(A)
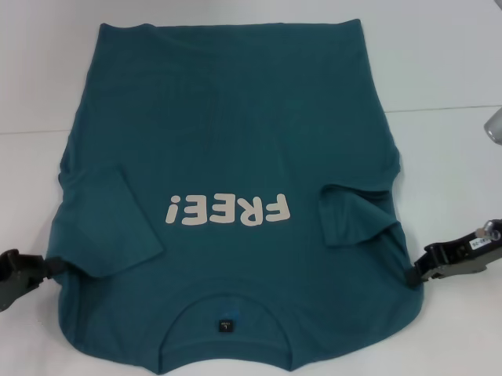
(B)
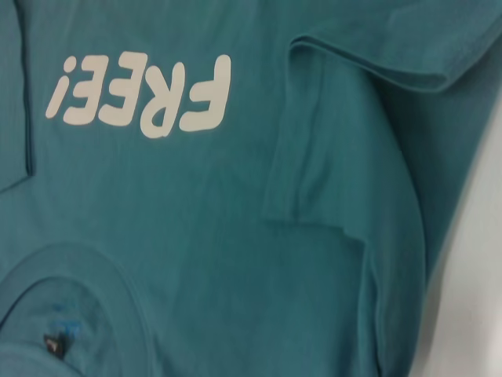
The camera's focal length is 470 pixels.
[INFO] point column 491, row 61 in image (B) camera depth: 20.7 cm
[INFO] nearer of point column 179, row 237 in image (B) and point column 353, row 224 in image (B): Point column 353, row 224 in image (B)
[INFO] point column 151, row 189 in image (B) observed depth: 30.2 cm
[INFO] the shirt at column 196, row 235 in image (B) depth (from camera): 27.5 cm
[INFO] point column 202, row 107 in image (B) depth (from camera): 29.6 cm
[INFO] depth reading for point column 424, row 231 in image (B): 21.3 cm
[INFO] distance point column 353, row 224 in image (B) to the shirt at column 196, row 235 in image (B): 9.6 cm
